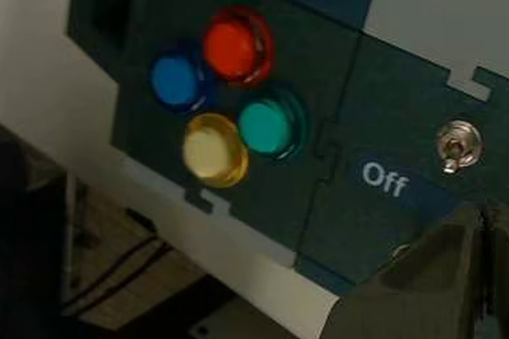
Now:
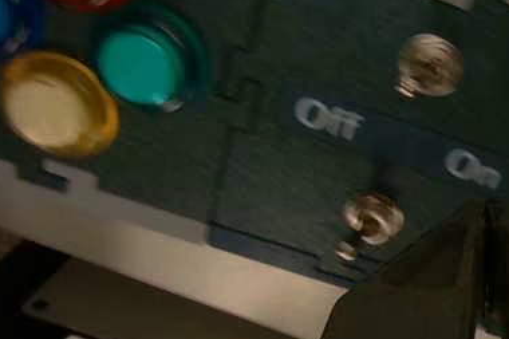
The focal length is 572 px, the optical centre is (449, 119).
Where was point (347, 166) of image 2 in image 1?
[395, 218]
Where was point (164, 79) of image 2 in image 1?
[277, 137]
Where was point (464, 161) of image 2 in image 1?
hidden
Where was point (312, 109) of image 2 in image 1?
[373, 170]
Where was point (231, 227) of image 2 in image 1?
[311, 257]
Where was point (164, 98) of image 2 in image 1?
[275, 151]
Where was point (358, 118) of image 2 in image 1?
[404, 180]
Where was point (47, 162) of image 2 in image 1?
[203, 190]
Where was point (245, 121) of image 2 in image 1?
[328, 174]
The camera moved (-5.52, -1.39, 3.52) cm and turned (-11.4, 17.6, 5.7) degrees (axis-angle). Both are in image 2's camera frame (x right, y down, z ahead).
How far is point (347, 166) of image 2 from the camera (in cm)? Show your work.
Same point in image 1: (395, 218)
Lens distortion: small
With the camera's turn undone = (395, 218) rotated by (11.4, -17.6, -5.7) degrees = (214, 120)
Parallax in x = 214 - 347 = -133 px
Pixels from centre = 214 - 449 = -235 px
Depth = (focal length · move right - pixels from centre · move ahead) / parallax = (572 · (-5.52) - (-235) · 3.52) / (-133) = (-3157.44 - (-827.2)) / (-133) = -2330.24 / (-133) = 17.5 cm
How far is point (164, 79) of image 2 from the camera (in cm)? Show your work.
Same point in image 1: (277, 137)
Lens distortion: small
With the camera's turn undone = (277, 137) rotated by (11.4, -17.6, -5.7) degrees = (52, 45)
Parallax in x = 52 - 164 = -112 px
Pixels from centre = 52 - 449 = -397 px
Depth = (focal length · move right - pixels from centre · move ahead) / parallax = (572 · (-5.52) - (-397) · 3.52) / (-112) = (-3157.44 - (-1397.44)) / (-112) = -1760 / (-112) = 15.7 cm
